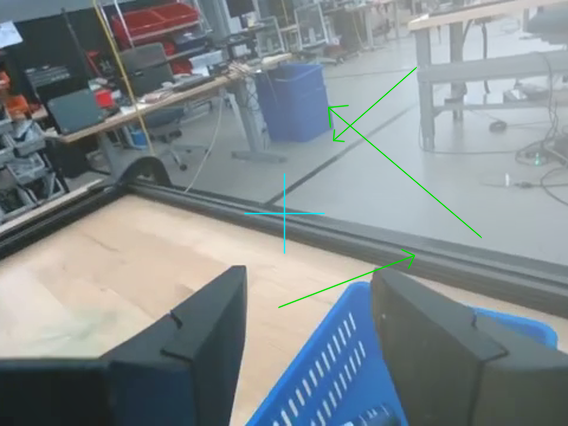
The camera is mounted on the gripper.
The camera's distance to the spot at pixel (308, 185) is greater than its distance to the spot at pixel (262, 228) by 2.15 m.
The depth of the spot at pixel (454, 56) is 2.56 m.
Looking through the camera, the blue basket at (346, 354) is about 0.25 m away.
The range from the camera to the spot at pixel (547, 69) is 2.02 m.
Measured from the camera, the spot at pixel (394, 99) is 3.88 m away.
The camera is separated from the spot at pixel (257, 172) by 3.05 m.
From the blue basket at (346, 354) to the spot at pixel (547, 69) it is 2.37 m.
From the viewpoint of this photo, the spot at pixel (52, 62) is 4.02 m away.
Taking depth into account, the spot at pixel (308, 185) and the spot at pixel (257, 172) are 0.60 m apart.
